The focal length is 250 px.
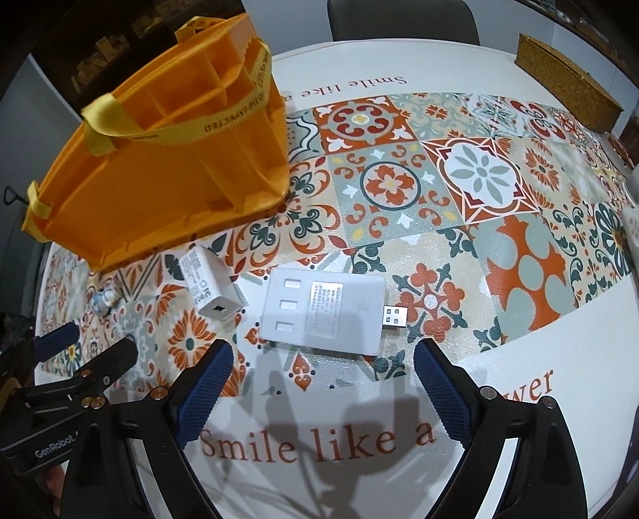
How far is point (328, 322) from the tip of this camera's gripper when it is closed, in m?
0.017

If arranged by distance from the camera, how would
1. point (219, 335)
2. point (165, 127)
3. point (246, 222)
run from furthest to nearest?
point (246, 222) > point (219, 335) > point (165, 127)

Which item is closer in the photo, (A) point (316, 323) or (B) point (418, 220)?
(A) point (316, 323)

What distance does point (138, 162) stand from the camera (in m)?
0.118

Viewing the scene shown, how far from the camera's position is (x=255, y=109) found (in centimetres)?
13.2

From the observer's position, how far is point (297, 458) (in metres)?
0.131

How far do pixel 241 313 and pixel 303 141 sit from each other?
17.8cm

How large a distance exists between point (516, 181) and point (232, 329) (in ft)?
0.925

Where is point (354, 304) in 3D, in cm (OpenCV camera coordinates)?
(1.9, 1.7, 14.4)

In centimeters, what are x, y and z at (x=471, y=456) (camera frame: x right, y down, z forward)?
(3.9, 4.8, 4.3)

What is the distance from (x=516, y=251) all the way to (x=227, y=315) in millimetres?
228

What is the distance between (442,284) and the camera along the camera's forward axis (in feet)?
0.505

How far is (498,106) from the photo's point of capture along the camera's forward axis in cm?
20.8

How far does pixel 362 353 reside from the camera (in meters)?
0.134

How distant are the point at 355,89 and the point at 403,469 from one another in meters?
0.395

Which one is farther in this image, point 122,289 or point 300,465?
point 122,289

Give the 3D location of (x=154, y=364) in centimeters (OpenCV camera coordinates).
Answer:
(-15.2, 8.1, 17.3)

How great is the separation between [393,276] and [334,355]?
0.065 metres

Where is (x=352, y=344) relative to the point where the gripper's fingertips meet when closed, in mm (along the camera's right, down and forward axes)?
(15, 3, 8)

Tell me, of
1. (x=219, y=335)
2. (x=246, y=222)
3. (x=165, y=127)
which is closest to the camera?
(x=165, y=127)

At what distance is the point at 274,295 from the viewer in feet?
0.513

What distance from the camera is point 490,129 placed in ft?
0.640

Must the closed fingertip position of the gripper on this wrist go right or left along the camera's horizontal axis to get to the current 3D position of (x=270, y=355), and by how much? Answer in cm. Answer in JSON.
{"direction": "left", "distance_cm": 3.7}

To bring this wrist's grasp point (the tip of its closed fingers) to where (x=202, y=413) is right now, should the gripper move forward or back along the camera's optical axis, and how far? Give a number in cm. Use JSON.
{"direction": "back", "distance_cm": 5.3}

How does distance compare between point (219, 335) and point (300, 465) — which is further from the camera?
point (219, 335)

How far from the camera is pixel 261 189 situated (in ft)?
0.611
